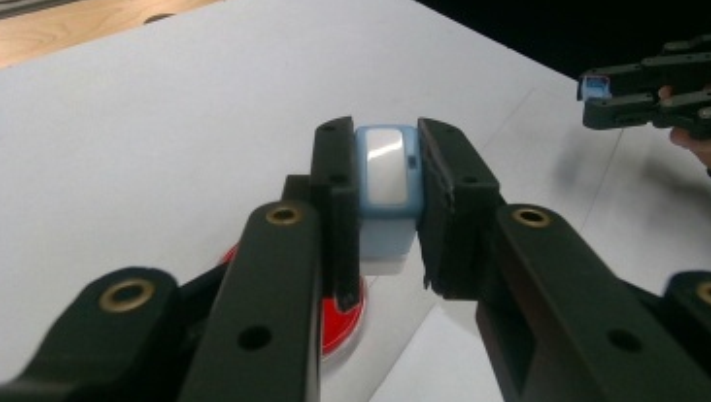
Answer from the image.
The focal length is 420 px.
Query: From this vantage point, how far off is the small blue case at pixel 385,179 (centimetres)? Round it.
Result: 10
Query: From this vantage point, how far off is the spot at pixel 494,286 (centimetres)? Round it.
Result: 8
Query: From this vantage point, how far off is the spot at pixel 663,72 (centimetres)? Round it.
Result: 30
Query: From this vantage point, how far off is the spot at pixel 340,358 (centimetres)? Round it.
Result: 21
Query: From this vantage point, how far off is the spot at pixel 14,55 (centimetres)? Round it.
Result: 33
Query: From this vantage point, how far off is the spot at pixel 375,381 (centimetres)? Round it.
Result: 21
